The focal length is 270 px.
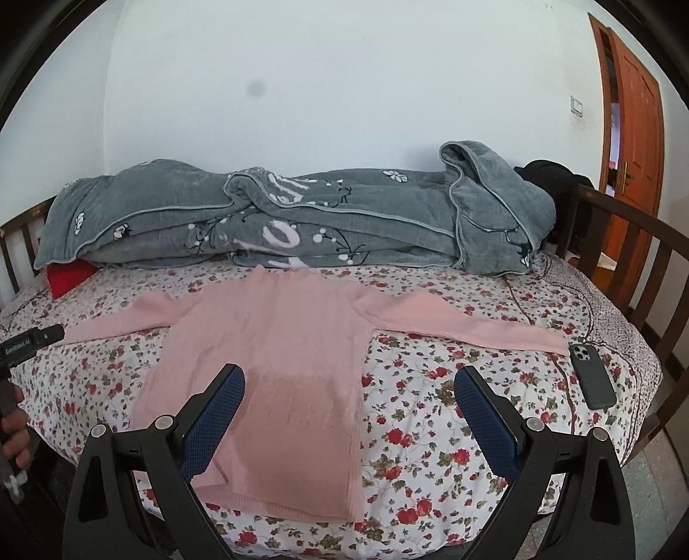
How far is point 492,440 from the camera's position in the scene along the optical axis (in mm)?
72

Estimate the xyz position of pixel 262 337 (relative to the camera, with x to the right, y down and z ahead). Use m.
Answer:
(-0.142, 0.071, 0.414)

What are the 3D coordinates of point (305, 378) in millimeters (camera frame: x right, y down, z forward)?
(-59, 112, 337)

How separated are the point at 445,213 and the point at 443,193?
3.31 inches

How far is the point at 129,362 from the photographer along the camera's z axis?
33.3 cm

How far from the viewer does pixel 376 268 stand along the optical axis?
65.7 centimetres

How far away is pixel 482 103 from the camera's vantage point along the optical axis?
737 mm

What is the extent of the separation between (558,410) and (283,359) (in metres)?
0.412

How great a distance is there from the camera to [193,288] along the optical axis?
569 millimetres

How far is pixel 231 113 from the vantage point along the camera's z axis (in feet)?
2.468

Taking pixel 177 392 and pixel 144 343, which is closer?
pixel 177 392

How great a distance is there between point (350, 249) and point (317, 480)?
1.731 ft

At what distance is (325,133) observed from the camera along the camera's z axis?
2.683 ft

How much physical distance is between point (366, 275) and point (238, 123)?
755mm

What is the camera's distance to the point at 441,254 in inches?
26.46

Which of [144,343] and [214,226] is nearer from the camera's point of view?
[144,343]

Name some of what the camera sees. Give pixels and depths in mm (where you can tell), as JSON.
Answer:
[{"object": "red cushion", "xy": [69, 278]}, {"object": "floral bedsheet", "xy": [431, 431], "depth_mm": 272}, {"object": "rolled grey blanket", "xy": [280, 224], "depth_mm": 637}, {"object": "dark phone", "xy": [592, 375]}, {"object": "orange door", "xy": [633, 129]}, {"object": "pink knit sweater", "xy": [276, 345], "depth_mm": 397}]

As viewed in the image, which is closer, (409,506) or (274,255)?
(409,506)
